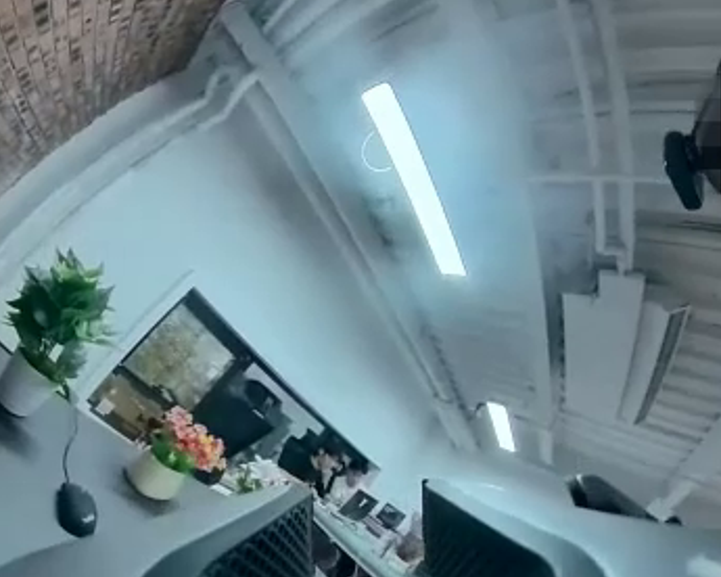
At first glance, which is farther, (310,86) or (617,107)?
(310,86)

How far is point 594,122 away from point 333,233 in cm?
194.8

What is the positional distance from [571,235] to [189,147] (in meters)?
2.770

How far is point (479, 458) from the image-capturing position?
4.310 meters

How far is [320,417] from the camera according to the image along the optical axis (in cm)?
341.4

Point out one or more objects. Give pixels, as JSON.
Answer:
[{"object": "mouse", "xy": [74, 513]}]

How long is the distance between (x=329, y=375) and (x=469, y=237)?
80.79 inches

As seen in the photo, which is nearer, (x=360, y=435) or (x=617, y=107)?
(x=617, y=107)

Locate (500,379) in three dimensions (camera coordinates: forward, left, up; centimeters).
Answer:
(357.9, -173.9, -109.0)

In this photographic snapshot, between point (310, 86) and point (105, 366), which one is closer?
point (105, 366)

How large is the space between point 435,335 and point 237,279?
2.371 m

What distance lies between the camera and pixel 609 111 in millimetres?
1304

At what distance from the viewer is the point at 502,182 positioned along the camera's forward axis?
1727mm

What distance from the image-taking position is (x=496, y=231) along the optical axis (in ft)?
7.570

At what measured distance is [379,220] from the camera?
3084mm

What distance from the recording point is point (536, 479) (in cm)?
368.8

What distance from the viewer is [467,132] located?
1.939 m

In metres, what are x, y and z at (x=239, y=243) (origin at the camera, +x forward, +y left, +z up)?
(2.543, 0.997, 0.388)
